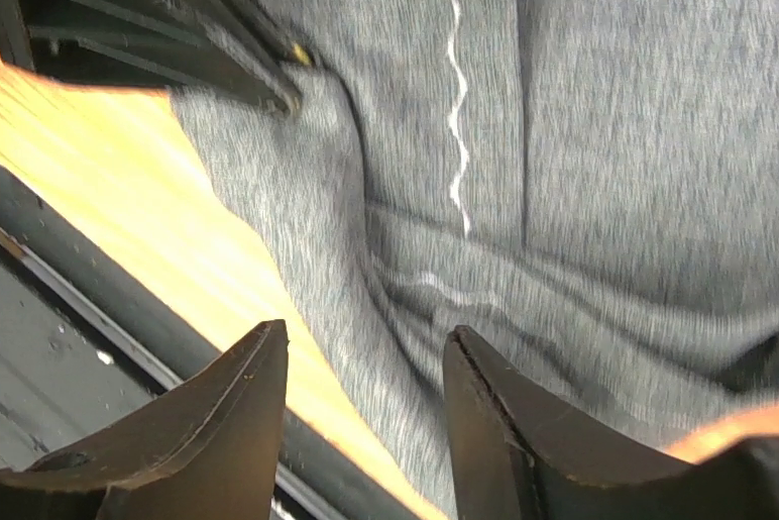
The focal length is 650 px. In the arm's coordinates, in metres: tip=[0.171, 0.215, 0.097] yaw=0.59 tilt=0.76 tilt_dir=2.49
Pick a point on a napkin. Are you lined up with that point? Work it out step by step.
Napkin: pixel (637, 172)
Where the gripper would land if it went straight down: (436, 269)
Error right in the image ≈ 0.063 m
Error up in the image ≈ 0.033 m
Image right, in the arm's axes = (cos(yaw), sin(yaw)) = (cos(0.59), sin(0.59)) = (0.831, 0.556)
Image up, in the arm's axes = (-sin(yaw), cos(yaw)) = (-0.556, 0.831)
Move = error right × image right + error up × image up = 0.063 × (0.831, 0.556) + 0.033 × (-0.556, 0.831) = (0.034, 0.062) m
Goal = tip + move = (0.171, 0.215) + (0.034, 0.062) = (0.205, 0.277) m
Length of the move = √(0.034² + 0.062²) = 0.071 m
Lined up (within 0.02 m)? 0.071 ≥ 0.02, so no
